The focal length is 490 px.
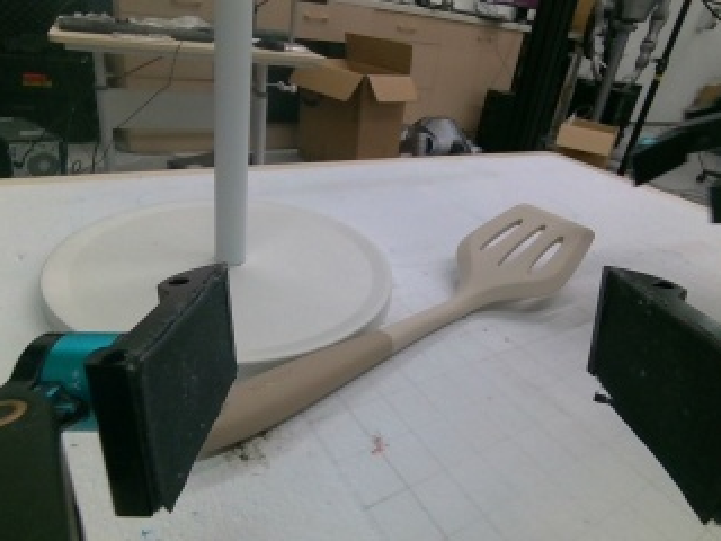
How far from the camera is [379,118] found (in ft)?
7.483

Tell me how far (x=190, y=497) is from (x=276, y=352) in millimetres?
77

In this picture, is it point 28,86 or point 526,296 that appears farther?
point 28,86

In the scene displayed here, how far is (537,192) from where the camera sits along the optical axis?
0.560 m

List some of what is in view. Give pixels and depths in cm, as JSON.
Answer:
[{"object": "spatula", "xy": [417, 323], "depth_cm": 28.2}]

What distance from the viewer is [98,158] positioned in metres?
1.950

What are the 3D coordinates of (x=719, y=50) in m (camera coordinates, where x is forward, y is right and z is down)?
(3.903, 2.916, -1.785)

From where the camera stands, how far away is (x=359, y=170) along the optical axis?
21.52 inches

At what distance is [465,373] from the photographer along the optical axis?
0.259 metres

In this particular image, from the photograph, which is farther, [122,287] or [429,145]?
[429,145]

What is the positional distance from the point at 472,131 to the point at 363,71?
1233mm

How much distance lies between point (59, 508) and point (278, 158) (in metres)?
2.637

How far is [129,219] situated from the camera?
0.341 metres

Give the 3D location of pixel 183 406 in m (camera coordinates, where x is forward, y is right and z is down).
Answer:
(0.076, -0.028, 0.021)

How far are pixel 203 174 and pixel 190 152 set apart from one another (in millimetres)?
2136

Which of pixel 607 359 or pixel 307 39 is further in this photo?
pixel 307 39

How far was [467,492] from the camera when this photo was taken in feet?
0.635

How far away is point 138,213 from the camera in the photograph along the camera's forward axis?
0.352 metres
